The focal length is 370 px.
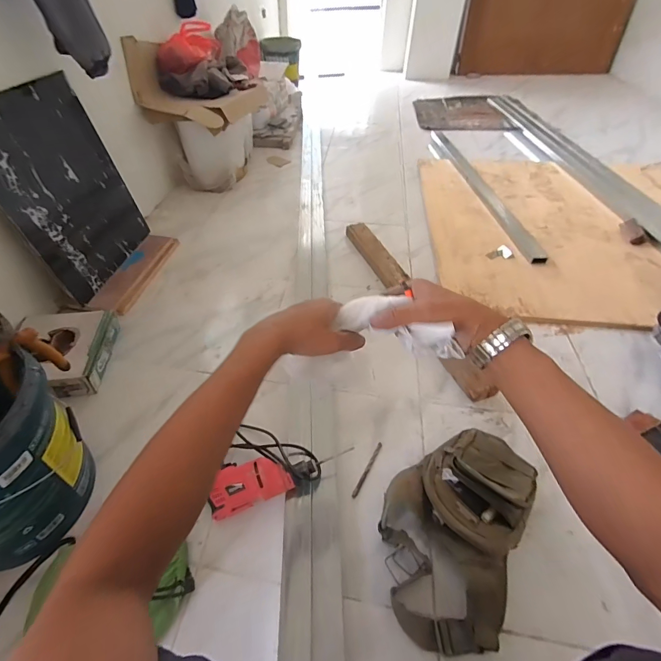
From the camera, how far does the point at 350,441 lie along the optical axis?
825 millimetres

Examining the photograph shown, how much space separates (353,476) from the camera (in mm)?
780

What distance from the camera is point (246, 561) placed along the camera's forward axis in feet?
2.247

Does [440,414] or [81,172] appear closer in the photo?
[440,414]

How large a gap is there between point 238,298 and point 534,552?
928 mm

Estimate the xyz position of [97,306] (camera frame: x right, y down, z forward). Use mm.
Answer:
(-728, -76, 1080)

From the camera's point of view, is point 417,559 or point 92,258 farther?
point 92,258

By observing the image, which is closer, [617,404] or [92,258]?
[617,404]

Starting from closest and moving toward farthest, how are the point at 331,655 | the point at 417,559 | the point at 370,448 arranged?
the point at 331,655, the point at 417,559, the point at 370,448

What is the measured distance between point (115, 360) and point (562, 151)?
2094 mm

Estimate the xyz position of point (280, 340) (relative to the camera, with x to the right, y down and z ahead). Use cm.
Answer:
(-5.6, 0.9, 39.6)

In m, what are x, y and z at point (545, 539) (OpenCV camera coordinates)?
(0.375, 0.368, 0.717)

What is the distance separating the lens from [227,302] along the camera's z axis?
1134 millimetres

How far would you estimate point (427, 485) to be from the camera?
2.324 ft

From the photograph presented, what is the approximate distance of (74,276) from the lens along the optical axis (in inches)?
40.11

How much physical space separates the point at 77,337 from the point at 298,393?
24.27 inches

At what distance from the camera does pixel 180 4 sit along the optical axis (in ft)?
4.796

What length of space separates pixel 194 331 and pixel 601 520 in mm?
934

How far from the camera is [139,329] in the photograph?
969 mm

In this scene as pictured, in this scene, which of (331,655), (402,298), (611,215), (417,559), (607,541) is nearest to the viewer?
(607,541)

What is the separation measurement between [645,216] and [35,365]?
1.860 m

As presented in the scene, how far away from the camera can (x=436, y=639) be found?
610 mm

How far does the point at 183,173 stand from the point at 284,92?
102.7 centimetres
